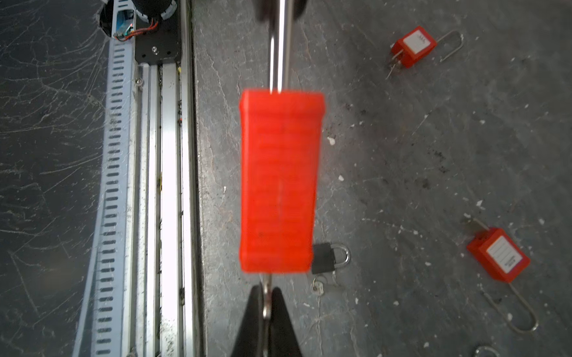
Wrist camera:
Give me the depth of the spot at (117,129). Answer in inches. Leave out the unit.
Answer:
11.9
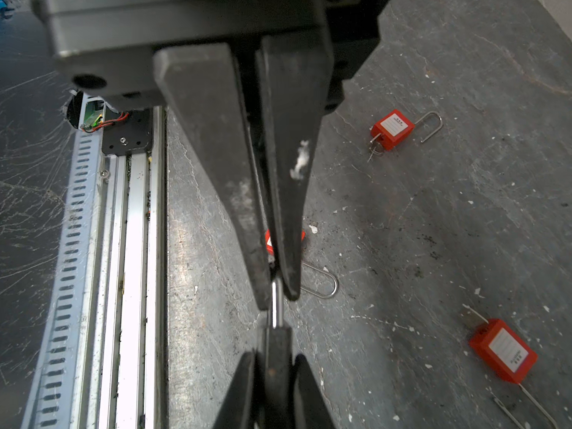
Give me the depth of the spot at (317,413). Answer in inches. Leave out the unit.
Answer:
2.6
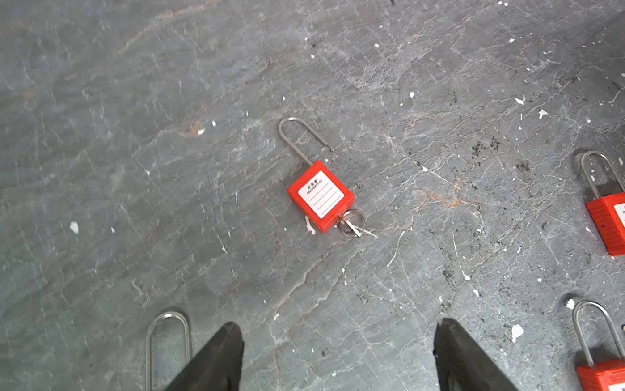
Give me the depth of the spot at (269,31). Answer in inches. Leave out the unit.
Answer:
13.1
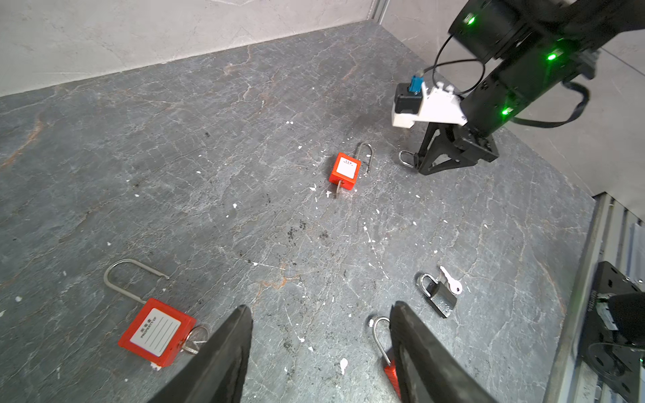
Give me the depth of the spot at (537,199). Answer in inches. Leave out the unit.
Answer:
17.8
